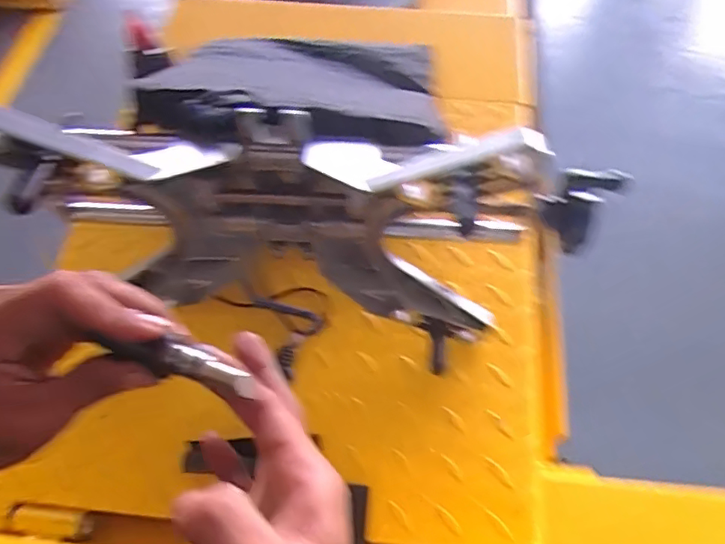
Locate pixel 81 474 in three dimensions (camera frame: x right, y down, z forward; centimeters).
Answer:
(-24.3, 17.5, 50.0)

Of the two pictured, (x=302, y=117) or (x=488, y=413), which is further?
(x=488, y=413)

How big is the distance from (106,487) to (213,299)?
0.614 feet

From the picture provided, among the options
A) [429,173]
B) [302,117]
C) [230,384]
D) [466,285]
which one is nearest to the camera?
[230,384]

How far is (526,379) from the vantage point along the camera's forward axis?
534 millimetres

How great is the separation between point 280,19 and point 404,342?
528 millimetres

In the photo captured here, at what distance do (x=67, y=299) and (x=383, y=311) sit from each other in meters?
0.309

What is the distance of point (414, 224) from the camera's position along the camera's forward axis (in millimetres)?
530

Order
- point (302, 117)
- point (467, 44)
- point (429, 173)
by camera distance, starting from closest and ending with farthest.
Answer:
point (429, 173)
point (302, 117)
point (467, 44)

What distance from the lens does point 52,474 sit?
49.9cm

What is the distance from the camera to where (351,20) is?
0.808m

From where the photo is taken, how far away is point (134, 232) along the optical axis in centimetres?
55.3

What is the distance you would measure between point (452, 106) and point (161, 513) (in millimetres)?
537

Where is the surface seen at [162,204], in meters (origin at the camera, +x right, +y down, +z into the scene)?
(-0.160, -0.054, 0.462)

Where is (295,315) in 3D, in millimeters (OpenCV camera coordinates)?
(-65, 43, 561)

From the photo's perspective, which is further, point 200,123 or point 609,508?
point 609,508

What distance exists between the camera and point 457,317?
52.6cm

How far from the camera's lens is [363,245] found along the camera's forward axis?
0.524 metres

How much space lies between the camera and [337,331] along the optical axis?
0.564 m

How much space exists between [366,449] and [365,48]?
49.3 centimetres

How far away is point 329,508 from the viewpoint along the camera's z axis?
0.814ft

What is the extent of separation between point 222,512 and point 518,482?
0.334 m
